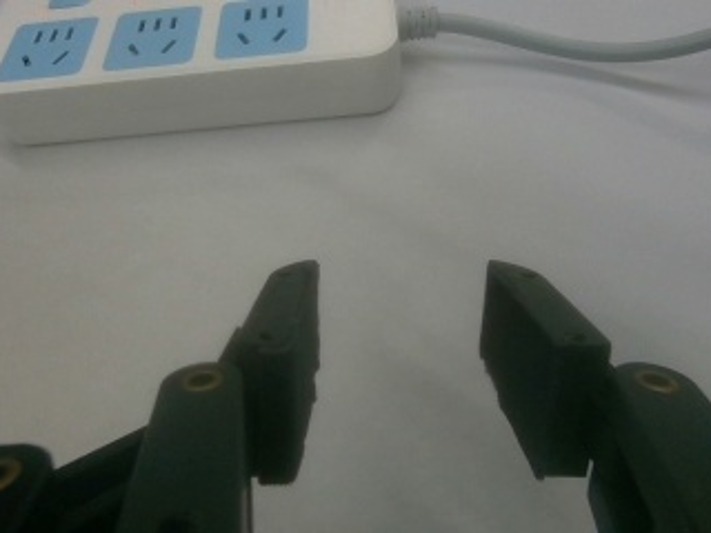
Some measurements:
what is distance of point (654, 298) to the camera 14.9 centimeters.
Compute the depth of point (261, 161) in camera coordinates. 18.9 centimeters.
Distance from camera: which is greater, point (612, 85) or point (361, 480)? Point (612, 85).
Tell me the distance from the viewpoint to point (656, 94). 18.9 centimeters.
